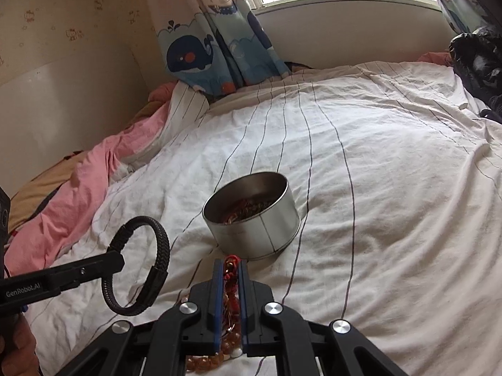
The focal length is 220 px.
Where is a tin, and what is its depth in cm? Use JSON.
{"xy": [258, 231], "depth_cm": 19.5}
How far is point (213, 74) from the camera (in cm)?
85.4
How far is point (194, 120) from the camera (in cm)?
81.6
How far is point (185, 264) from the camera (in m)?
0.243
